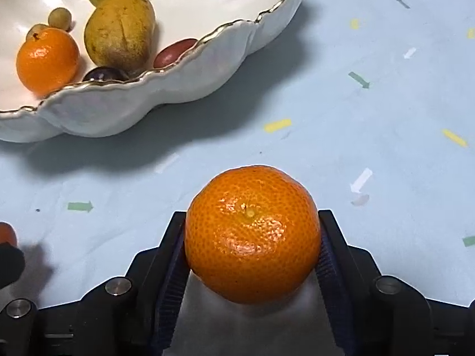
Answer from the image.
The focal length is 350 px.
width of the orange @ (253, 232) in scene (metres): 0.040
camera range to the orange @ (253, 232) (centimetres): 9.1
